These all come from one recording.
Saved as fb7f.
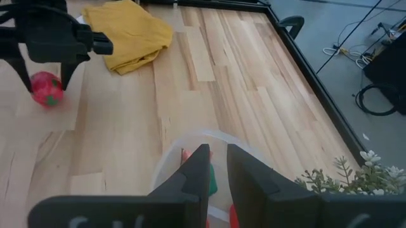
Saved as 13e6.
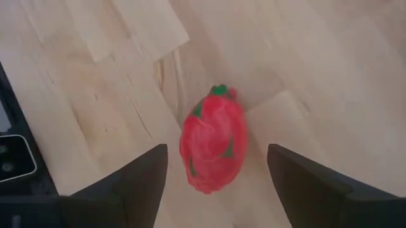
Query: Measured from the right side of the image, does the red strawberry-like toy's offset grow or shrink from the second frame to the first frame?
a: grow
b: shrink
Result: a
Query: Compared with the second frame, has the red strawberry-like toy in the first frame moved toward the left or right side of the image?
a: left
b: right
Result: a
